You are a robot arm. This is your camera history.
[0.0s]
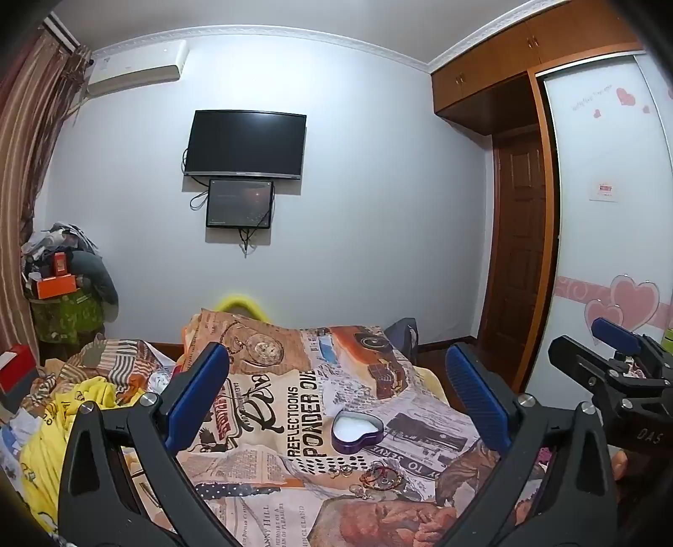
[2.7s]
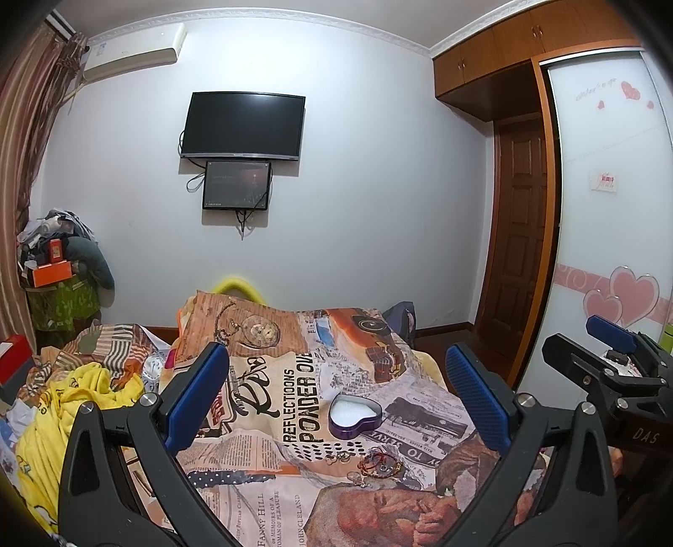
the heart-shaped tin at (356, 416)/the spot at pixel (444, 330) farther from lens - The spot at pixel (444, 330)
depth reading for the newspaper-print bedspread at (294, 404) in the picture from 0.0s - 51.2 cm
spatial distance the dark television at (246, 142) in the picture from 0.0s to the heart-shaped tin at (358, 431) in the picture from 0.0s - 154.3 cm
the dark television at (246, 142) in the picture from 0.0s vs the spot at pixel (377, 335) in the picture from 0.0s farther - The dark television at (246, 142) in the picture from 0.0s
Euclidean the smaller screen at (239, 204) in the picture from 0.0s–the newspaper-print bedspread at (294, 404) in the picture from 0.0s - 122.4 cm
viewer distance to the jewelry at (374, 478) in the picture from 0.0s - 31.5 cm
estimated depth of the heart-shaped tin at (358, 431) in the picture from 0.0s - 42.4 cm
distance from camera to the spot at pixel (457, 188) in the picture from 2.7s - 192.2 cm
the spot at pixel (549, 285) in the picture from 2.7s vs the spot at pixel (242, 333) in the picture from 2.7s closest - The spot at pixel (242, 333) in the picture from 2.7s
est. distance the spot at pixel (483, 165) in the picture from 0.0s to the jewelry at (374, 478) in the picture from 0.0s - 253.1 cm
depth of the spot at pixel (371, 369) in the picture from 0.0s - 80.4 cm
